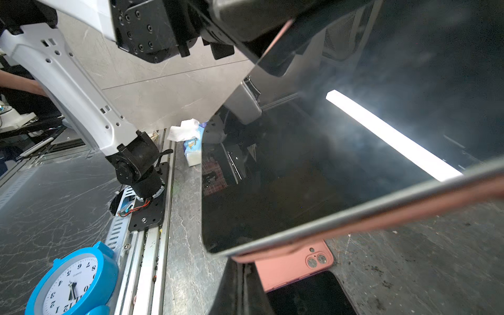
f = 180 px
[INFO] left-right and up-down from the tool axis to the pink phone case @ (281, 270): 6 centimetres to the right, then 20 centimetres down.
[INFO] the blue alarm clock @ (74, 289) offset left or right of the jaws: 27 centimetres to the left.
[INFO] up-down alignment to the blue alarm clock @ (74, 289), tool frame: 21 centimetres down.
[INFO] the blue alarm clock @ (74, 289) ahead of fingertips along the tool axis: 10 centimetres.
